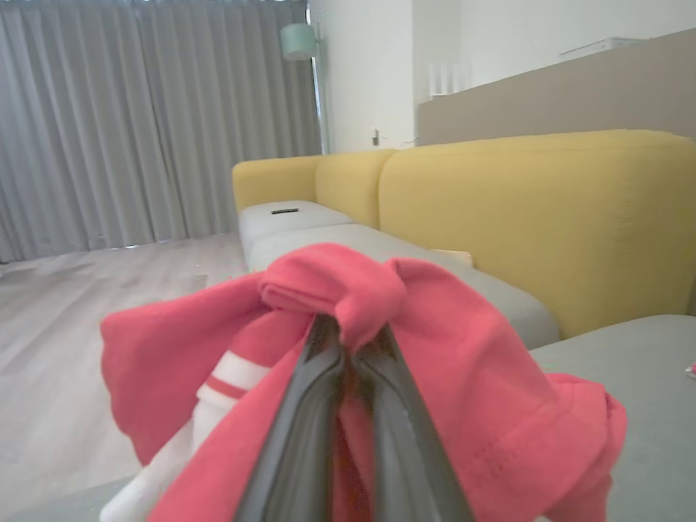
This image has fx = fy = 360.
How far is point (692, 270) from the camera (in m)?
0.741
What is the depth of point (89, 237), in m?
3.196
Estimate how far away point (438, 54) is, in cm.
177.6
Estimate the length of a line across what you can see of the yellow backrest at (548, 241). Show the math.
True size ≈ 43.0 cm
Endpoints: (541, 136), (554, 315)
Apparent size = √((554 − 541)² + (315 − 136)²) = 179 px
